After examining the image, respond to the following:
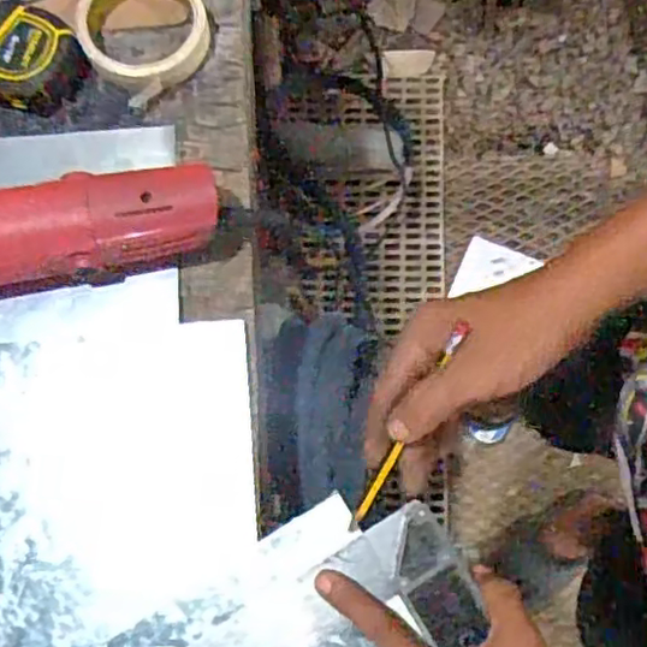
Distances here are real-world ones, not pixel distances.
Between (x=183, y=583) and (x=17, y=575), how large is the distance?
108 millimetres

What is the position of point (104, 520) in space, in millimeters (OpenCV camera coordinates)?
(-146, 130, 507)

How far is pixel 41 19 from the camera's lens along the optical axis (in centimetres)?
53.5

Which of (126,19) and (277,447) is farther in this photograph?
(126,19)

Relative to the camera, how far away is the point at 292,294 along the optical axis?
0.544 metres

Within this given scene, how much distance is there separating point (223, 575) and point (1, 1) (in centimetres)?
45.6

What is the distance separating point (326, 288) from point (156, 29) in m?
0.240

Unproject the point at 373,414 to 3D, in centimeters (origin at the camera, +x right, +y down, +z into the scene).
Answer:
(3.4, 6.1, 51.1)

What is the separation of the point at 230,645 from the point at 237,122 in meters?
0.365

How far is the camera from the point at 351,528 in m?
0.492

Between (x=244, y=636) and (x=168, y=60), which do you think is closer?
(x=244, y=636)

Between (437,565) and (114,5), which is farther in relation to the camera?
(114,5)

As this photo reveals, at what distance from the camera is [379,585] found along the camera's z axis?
485mm

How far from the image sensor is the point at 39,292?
0.527 meters

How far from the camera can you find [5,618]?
0.488 m

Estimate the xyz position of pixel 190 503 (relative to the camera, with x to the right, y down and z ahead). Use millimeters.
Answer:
(-88, 119, 508)

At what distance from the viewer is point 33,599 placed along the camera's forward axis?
0.491 metres

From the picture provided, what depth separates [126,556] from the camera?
0.498 metres

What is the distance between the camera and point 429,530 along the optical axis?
0.489 meters

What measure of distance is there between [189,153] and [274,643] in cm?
34.9

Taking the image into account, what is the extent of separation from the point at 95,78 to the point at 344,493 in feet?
1.136
